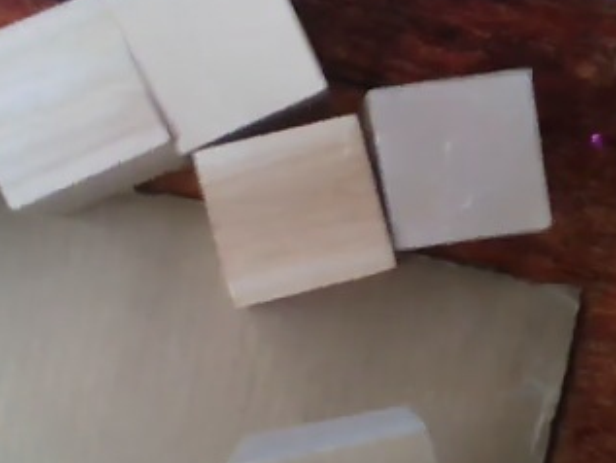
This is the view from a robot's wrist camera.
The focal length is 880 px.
The surface at (216,430) — depth?
Answer:
0.378 m from the camera.
The surface at (273,302) — depth?
Answer:
0.376 m from the camera.
The surface at (523,269) — depth?
Answer:
0.380 m from the camera.
